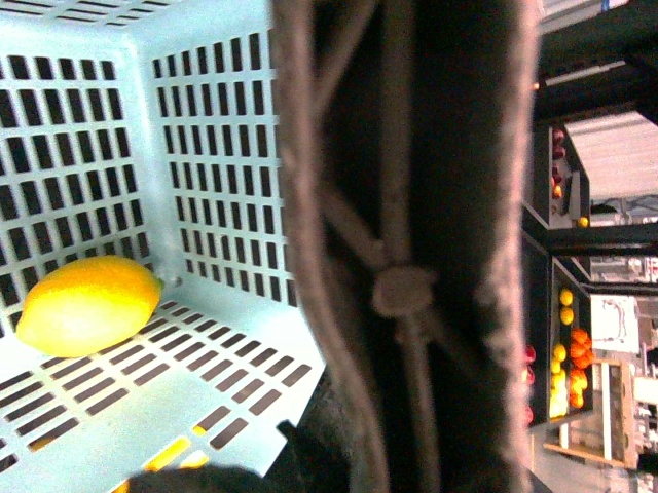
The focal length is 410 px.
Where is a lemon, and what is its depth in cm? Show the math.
Pixel: (87, 304)
Opposite edges: (67, 263), (108, 346)
Span in the image = √((108 - 67)² + (346 - 263)²) = 93 px
Physical span ≈ 6.0 cm
Depth = focal length × physical span / span in the image = 410 × 6.0 / 93 = 26.5 cm
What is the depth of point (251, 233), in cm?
29.4
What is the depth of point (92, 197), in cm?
28.7
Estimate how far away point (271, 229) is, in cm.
28.3
